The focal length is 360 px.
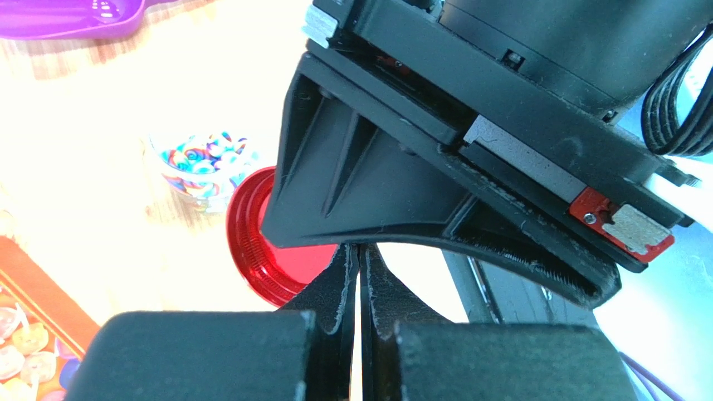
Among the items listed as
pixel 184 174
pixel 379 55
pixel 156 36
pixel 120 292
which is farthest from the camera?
pixel 156 36

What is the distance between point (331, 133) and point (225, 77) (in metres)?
0.30

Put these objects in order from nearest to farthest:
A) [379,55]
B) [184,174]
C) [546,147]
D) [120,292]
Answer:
[546,147], [379,55], [184,174], [120,292]

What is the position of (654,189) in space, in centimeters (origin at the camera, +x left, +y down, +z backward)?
(-5.7, -0.3, -7.0)

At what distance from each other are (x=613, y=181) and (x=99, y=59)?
422 mm

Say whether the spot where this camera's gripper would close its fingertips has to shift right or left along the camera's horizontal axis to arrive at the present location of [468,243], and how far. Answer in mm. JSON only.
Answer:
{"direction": "right", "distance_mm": 29}

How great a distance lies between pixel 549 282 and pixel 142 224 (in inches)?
13.28

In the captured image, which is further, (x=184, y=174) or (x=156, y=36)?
(x=156, y=36)

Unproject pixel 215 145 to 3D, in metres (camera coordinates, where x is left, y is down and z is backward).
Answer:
(0.119, -0.048, -0.292)

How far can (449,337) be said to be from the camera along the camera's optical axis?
32mm

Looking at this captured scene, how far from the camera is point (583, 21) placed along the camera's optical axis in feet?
0.24

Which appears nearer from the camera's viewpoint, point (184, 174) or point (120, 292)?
point (184, 174)

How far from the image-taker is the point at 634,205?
2.76 inches

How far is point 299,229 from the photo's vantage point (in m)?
0.14

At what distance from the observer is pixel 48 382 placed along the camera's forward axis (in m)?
0.28

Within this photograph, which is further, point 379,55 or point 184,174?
point 184,174

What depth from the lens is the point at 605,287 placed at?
80mm

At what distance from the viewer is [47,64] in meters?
0.33

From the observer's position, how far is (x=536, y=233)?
8.3cm

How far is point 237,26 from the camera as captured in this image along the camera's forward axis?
383 mm

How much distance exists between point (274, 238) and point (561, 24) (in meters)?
0.12

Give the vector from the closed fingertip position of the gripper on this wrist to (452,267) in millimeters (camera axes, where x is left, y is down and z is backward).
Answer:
(-102, 53, -257)

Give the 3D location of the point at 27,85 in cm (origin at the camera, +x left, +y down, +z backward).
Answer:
(29.7, -10.5, -31.8)

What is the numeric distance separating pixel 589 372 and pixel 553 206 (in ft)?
0.19

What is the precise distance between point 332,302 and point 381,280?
0.78 inches

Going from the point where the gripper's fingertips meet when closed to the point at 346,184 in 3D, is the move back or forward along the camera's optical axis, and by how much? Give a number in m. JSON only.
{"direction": "back", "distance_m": 0.029}

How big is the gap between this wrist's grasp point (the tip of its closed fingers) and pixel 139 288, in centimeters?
25.8
